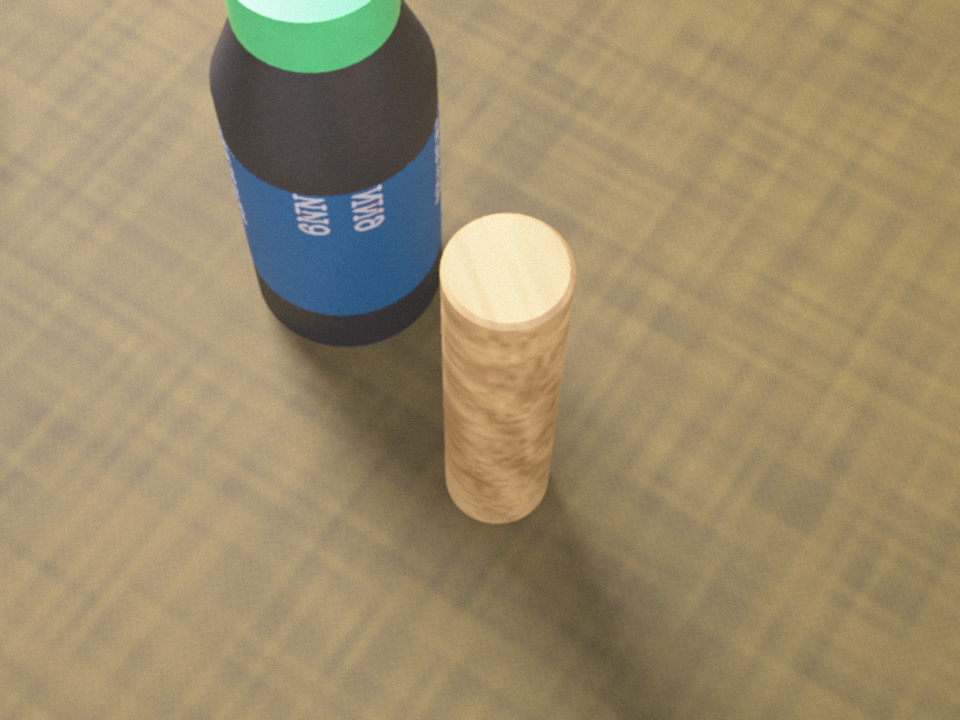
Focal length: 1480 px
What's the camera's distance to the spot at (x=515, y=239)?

9.4 in

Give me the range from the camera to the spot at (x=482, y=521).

12.2 in

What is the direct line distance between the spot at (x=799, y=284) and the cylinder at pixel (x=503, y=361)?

4.7 in

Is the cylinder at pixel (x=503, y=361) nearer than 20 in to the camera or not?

Yes

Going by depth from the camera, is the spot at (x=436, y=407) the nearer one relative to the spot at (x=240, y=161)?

No

